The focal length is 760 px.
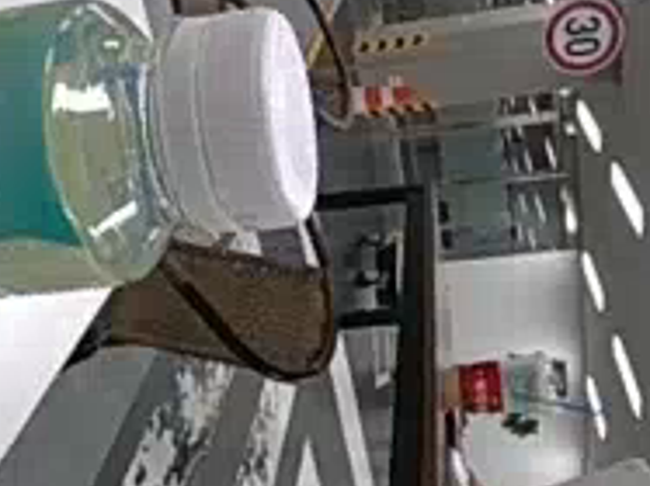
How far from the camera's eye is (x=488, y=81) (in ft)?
21.30

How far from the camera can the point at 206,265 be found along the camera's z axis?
4.607ft

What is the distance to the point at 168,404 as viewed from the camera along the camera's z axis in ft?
8.38

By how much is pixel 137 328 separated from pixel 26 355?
0.92m

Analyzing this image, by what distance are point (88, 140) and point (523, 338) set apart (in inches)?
375.54

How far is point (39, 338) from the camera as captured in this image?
1.235 ft

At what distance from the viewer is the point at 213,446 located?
2.89 metres

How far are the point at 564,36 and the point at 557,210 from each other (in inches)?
204.04

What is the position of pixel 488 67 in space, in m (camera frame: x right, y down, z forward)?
(1.398, -1.515, 6.462)

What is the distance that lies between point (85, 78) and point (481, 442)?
928.1cm

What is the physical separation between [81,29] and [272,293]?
4.141ft

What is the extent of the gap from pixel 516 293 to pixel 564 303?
57.7cm

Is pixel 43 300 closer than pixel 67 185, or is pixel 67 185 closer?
pixel 67 185

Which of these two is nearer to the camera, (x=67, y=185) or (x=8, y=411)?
(x=67, y=185)

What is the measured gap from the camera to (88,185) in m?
0.12

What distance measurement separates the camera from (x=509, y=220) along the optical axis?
31.095 ft

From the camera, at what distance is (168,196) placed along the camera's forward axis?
13.2 centimetres

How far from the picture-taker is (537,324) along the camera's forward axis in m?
9.26

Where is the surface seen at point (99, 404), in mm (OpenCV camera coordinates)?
(-629, 448, 2101)

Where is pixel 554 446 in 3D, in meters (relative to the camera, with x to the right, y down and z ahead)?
(2.589, 2.297, 8.738)
